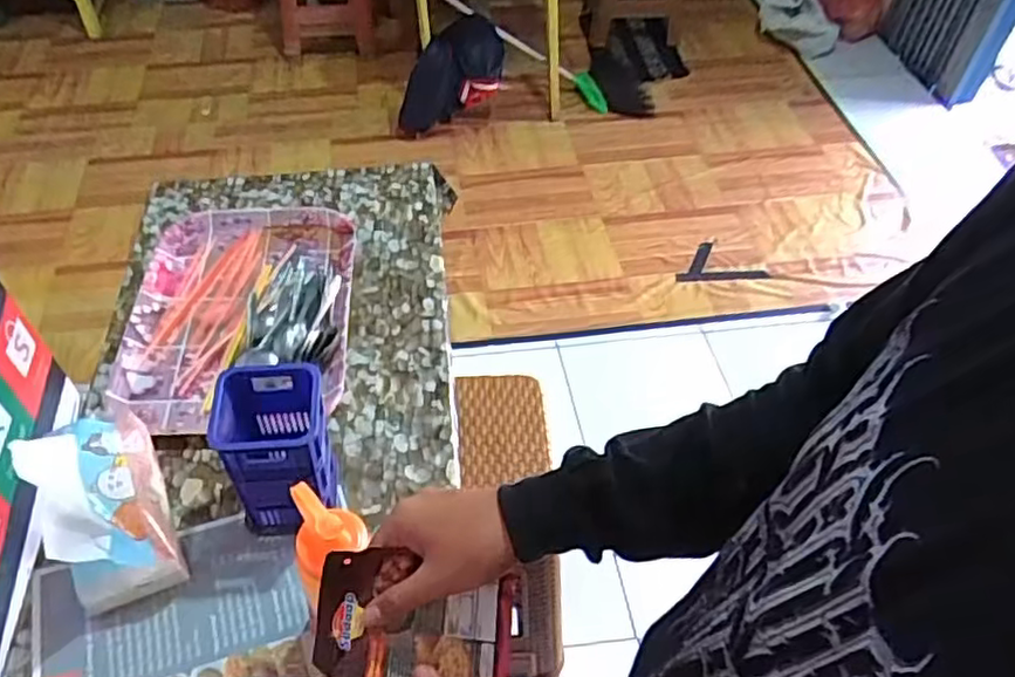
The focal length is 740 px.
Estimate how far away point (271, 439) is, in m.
0.721
